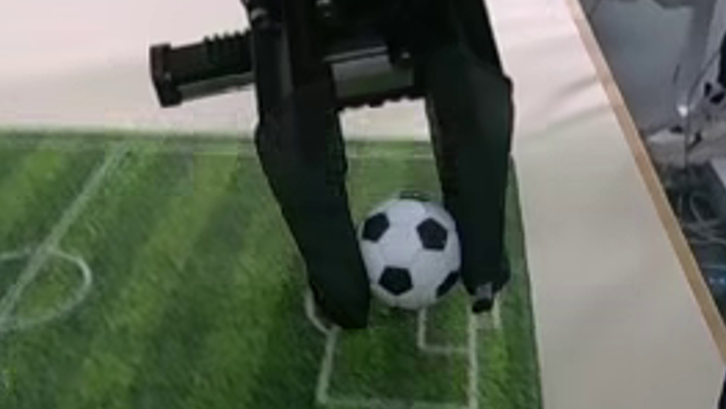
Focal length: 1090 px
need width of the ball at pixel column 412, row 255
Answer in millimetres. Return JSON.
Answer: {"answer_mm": 20}
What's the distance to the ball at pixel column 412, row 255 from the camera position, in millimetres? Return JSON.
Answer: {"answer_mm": 230}
